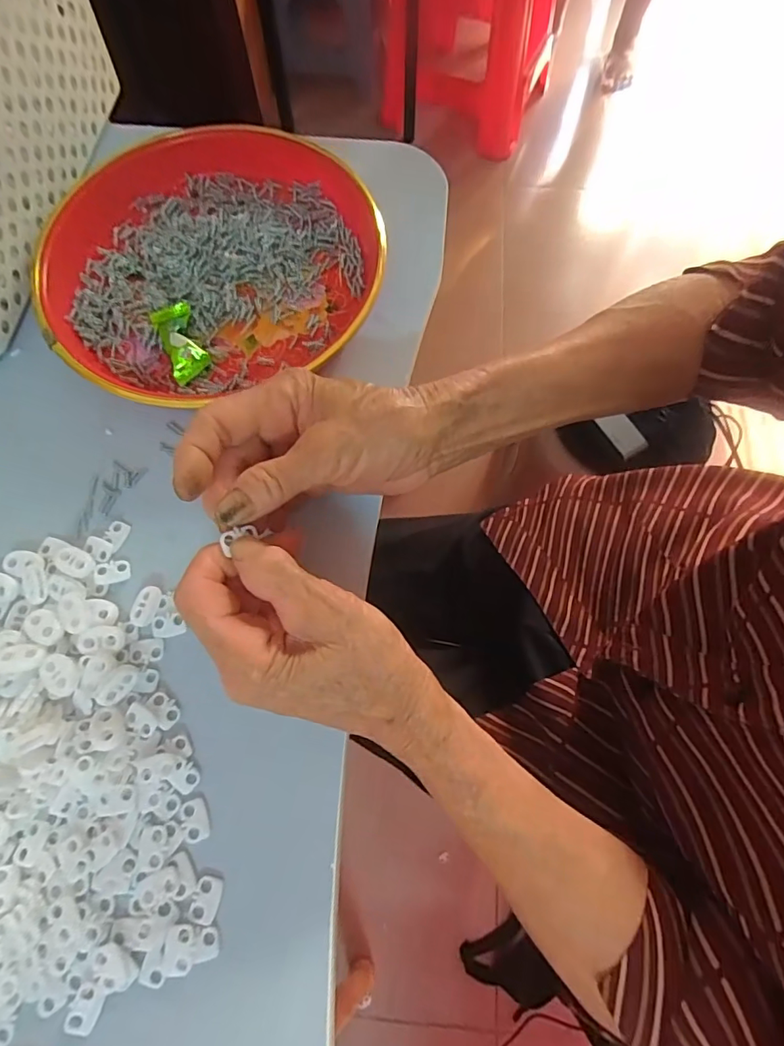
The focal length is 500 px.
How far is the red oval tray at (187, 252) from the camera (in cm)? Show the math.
Opposite edges: (34, 268), (384, 268)
Physical size: about 23.2 cm
Apparent size = 384 - 34 = 350 px
Depth = focal length * physical size / apparent size = 500 * 23.2 / 350 = 33.1 cm
